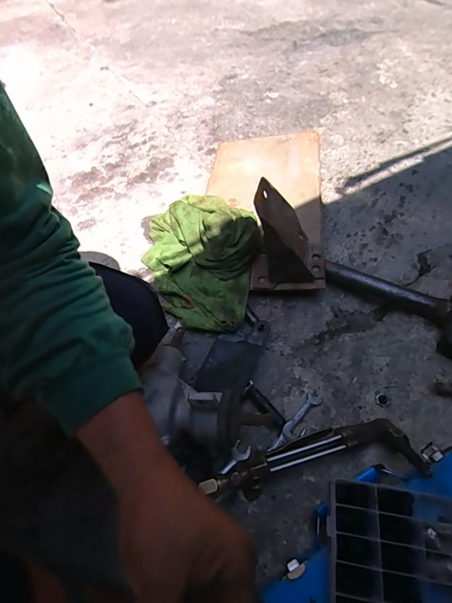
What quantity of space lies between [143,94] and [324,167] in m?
0.71

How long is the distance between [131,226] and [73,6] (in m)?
1.88

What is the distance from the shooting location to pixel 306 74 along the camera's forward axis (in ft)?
3.88

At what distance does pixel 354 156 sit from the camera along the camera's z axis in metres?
0.90

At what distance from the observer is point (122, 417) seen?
256 millimetres

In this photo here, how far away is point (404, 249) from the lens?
70.4 centimetres

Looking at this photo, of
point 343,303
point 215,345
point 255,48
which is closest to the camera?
point 215,345

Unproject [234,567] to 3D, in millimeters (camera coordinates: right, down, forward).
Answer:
(5, 158, 200)

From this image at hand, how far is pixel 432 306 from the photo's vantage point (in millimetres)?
538

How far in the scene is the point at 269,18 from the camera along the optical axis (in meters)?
1.58

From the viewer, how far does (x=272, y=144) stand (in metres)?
0.89

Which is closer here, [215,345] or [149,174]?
[215,345]

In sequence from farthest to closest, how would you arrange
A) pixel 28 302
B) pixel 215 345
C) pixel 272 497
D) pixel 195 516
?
1. pixel 215 345
2. pixel 272 497
3. pixel 28 302
4. pixel 195 516

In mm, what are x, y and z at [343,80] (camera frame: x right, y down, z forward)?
(395, -741, 1131)

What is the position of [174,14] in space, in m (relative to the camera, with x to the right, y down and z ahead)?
(-0.248, -1.391, 1.637)

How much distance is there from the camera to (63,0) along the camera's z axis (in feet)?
6.12

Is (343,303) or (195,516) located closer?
(195,516)

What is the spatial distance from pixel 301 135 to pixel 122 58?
0.91 metres

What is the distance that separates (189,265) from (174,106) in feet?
2.29

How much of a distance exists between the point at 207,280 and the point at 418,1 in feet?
6.57

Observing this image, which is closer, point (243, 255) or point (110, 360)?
point (110, 360)

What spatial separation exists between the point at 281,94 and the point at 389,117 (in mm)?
346

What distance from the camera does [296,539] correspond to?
41.1 cm
